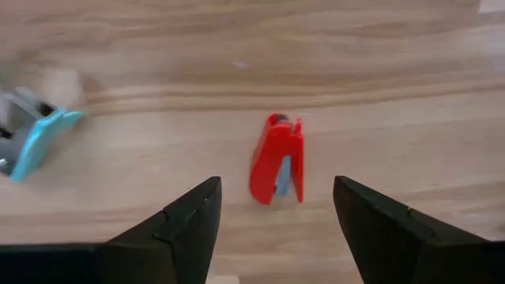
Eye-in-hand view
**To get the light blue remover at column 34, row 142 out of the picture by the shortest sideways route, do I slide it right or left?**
Left

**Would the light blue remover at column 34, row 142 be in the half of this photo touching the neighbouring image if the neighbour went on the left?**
Yes

